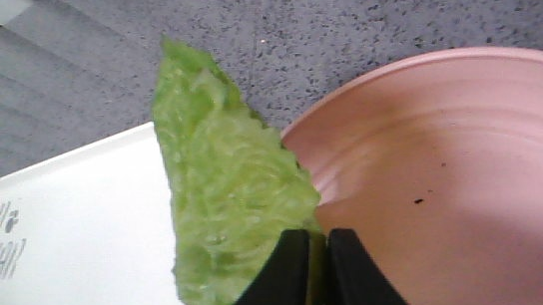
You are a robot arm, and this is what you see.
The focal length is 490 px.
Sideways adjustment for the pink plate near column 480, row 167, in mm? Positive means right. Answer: 57
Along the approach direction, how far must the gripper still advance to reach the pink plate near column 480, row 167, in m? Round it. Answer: 0.06
